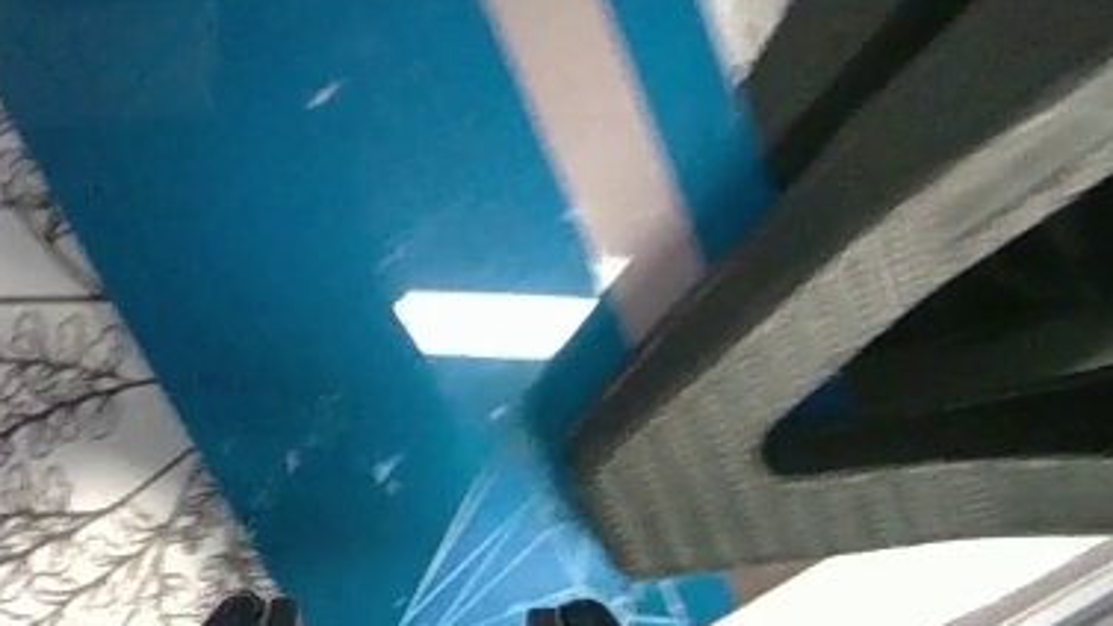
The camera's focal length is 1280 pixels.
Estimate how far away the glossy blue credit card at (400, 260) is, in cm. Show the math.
True size ≈ 5.3 cm
Edge pixels: (159, 381), (732, 94)
Size in pixels = sqrt((732 - 159)^2 + (381 - 94)^2) = 641 px
Distance from the camera = focal length * true size / size in pixels = 1280 * 5.3 / 641 = 10.6 cm
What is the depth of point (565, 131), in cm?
10.5
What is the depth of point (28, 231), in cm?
10.9
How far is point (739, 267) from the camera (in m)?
0.107
